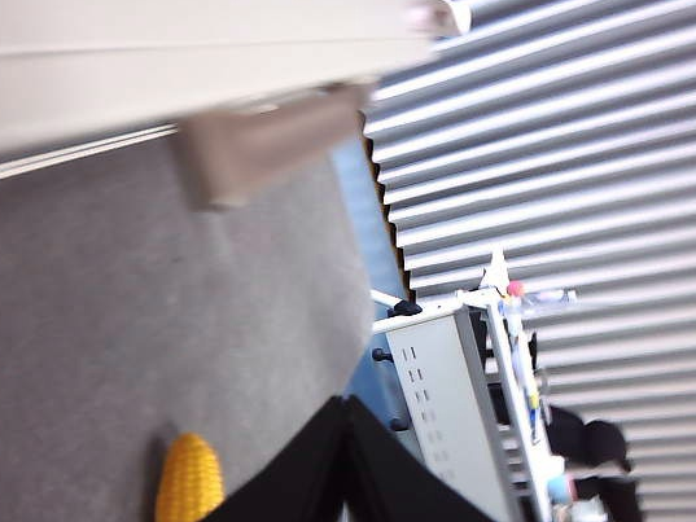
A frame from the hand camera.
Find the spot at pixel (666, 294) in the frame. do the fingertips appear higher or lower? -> lower
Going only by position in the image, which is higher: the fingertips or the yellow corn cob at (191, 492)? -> the fingertips
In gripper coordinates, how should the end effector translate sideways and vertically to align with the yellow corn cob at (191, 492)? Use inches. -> left 3.8 in, then down 6.8 in
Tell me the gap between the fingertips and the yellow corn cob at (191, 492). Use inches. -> 11.0 in
